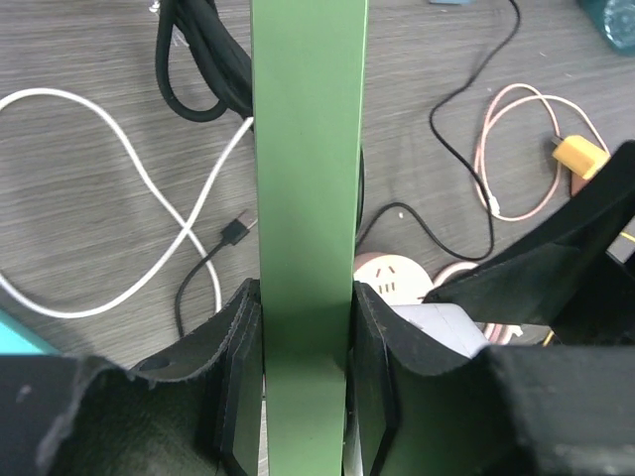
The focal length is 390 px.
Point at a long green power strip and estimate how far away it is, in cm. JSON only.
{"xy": [310, 44], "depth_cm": 9.5}
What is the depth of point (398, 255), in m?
0.331
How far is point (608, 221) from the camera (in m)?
0.170
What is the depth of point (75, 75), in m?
0.253
